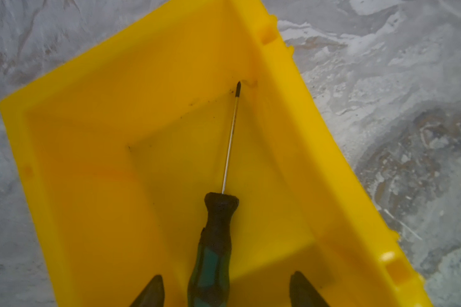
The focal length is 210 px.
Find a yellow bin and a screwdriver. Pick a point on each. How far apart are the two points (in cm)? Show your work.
Yellow bin: pixel (119, 126), depth ≈ 13.5 cm
Screwdriver: pixel (208, 281), depth ≈ 12.2 cm
Gap in the image plane ≈ 10.4 cm
Depth gap = 13.5 − 12.2 = 1.3 cm
Straight-line distance = √(gap in the image plane² + depth gap²) = √(10.4² + 1.3²) = 10.5 cm
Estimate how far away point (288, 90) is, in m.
0.081
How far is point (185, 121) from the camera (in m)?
0.162
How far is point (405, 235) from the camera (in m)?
0.136
